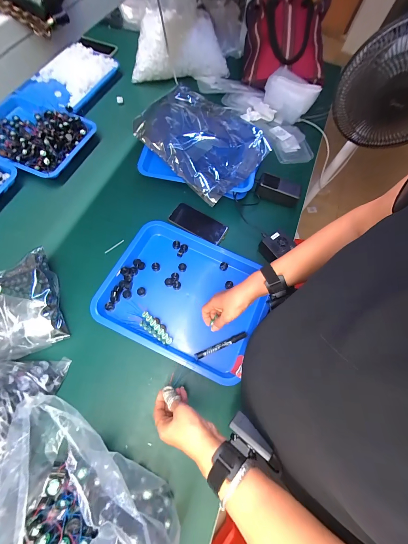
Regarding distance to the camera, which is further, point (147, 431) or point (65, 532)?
point (147, 431)

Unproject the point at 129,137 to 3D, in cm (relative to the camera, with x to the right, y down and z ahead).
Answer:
(-25.8, -46.9, 80.2)

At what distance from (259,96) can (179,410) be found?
94.2cm

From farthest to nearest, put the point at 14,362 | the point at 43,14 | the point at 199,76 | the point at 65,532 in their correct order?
the point at 199,76, the point at 14,362, the point at 65,532, the point at 43,14

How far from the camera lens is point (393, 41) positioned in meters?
0.542

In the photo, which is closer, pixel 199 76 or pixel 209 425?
pixel 209 425

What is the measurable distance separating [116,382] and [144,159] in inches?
22.51

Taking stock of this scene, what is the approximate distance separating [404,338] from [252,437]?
0.877 ft

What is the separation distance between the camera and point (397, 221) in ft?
0.782

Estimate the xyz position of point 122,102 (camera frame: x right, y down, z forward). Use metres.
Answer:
(-0.271, -0.566, 0.769)

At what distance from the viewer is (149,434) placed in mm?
469

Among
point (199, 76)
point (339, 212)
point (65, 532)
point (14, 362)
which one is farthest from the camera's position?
point (339, 212)

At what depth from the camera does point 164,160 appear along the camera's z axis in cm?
64.2

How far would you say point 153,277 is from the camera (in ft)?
1.926

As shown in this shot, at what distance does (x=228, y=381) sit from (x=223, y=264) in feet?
0.932

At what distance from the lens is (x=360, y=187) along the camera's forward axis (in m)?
1.479

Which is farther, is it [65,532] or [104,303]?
[104,303]

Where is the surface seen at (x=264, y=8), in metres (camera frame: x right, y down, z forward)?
(0.184, -0.804, 0.701)

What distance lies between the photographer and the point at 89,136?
2.264ft

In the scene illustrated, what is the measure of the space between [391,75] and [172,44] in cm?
68.3

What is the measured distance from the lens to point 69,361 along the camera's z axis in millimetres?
504

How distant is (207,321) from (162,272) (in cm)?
17.6

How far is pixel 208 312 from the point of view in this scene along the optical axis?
1.662 ft
